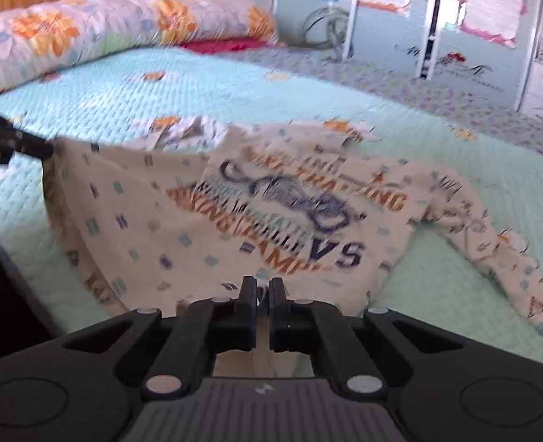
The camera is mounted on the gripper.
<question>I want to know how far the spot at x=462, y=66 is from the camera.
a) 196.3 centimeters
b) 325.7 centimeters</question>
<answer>a)</answer>
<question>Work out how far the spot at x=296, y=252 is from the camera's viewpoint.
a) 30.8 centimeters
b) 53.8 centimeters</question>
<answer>a)</answer>
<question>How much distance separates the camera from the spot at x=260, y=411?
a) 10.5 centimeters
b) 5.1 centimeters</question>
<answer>b)</answer>
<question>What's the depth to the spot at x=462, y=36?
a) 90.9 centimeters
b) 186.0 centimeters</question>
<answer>b)</answer>
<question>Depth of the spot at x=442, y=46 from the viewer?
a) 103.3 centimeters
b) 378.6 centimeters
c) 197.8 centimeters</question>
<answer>c)</answer>
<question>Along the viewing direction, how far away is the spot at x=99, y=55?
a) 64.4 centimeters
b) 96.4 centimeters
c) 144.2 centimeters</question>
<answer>b)</answer>
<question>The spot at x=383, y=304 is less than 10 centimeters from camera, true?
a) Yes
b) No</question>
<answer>b)</answer>
